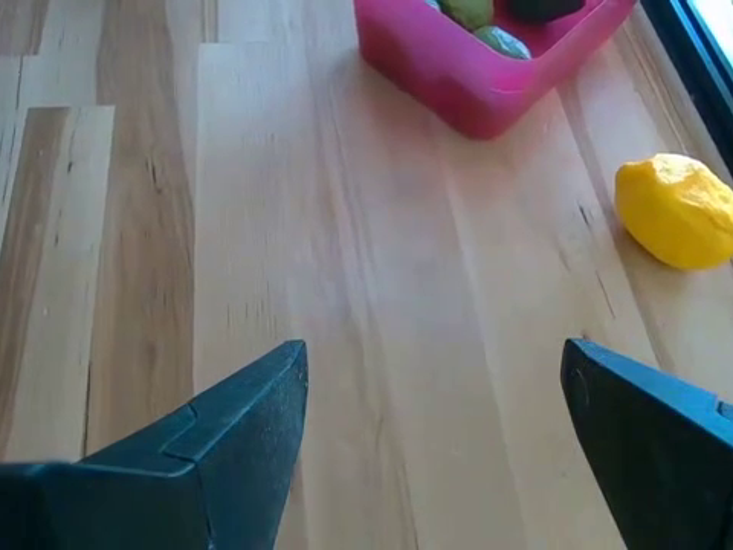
**Compared to the yellow lemon at (683, 210), is the pink basket at (487, 71) more to the left or to the right in this photo?**
left

**Should the gripper move down or up in the image if it needs to close in on the pink basket at (487, 71)?**
up

**In the image, to move the yellow lemon at (683, 210) to the pink basket at (487, 71), is the direction down or up?**
up

